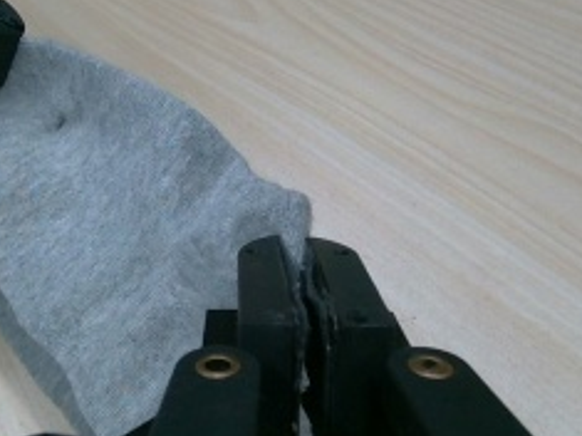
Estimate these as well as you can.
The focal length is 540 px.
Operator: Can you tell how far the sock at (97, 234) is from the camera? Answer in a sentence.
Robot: Looking through the camera, the sock at (97, 234) is about 15.5 centimeters away.
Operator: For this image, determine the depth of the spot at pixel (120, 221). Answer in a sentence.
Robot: The distance from the camera to the spot at pixel (120, 221) is 15.5 centimeters.
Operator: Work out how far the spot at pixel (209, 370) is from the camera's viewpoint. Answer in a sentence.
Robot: From the lens, the spot at pixel (209, 370) is about 6.8 centimeters away.
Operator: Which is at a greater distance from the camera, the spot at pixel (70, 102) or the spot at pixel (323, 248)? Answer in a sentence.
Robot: Comparing how far the spot at pixel (70, 102) and the spot at pixel (323, 248) are from the camera, the farther is the spot at pixel (70, 102).
